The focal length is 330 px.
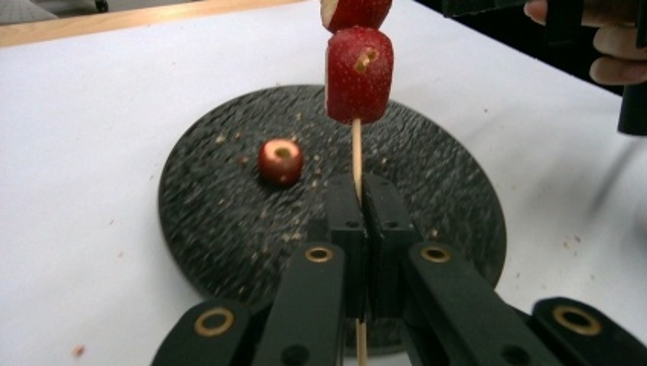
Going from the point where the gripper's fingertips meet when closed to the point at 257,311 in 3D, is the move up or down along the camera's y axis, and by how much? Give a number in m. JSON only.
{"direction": "down", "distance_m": 0.018}

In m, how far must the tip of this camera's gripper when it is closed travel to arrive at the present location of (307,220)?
0.09

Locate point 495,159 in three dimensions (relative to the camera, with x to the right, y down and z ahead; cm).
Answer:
(14.6, -2.0, 28.0)

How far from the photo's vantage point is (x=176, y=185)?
186 mm

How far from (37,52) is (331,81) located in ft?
1.09

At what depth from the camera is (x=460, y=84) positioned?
364 millimetres

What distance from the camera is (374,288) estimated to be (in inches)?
3.17

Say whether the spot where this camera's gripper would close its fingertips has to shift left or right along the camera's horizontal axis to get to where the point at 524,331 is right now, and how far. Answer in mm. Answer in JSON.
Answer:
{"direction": "right", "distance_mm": 21}

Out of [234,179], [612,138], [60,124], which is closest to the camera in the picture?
[234,179]

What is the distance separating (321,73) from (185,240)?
23.0cm

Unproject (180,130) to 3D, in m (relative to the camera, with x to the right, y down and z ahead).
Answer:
(-0.108, -0.040, 0.249)

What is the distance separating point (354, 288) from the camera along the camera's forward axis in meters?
0.08

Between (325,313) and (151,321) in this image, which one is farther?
(151,321)

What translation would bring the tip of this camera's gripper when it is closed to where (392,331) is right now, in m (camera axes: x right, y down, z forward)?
(0.021, 0.057, 0.030)

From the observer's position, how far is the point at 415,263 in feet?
0.22

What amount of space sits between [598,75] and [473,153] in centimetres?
10.7

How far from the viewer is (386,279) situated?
0.08 meters

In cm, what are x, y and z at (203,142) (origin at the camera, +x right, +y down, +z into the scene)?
(-7.8, -2.7, 21.5)

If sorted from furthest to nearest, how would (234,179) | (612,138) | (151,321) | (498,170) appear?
(612,138)
(498,170)
(234,179)
(151,321)

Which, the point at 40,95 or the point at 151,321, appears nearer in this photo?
the point at 151,321

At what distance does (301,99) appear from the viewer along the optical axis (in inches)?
10.47

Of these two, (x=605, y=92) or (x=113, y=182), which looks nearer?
(x=113, y=182)

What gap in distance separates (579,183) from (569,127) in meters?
0.09

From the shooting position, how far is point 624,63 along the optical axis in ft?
0.58

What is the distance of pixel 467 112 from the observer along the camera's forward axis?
0.33m

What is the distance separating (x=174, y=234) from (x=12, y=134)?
0.16 meters

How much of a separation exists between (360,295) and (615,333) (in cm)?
4.7
